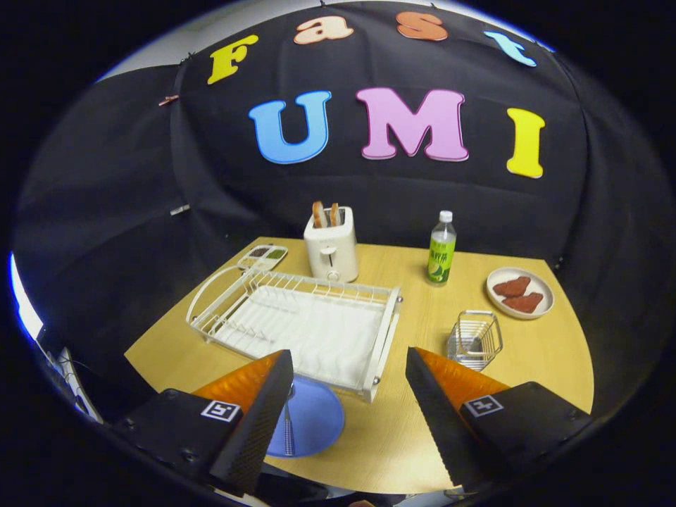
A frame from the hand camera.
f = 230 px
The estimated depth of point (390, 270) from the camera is 636 mm.
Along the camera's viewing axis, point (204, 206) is 904 mm out.
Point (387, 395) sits 300 mm from the camera.
